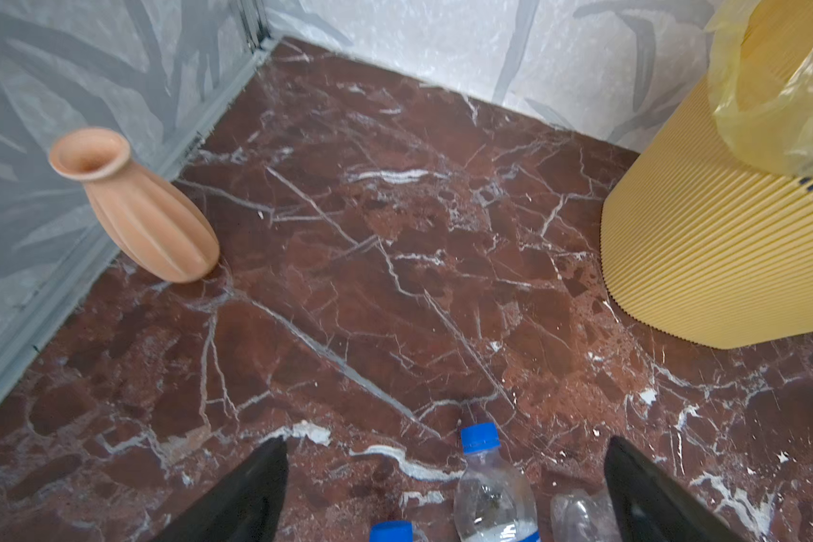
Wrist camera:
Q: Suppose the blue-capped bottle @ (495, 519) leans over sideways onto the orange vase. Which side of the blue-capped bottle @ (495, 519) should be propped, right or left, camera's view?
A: Left
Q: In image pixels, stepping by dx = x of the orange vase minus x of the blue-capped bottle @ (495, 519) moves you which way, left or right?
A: Left
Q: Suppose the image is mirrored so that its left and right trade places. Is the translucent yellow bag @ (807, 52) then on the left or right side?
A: Left
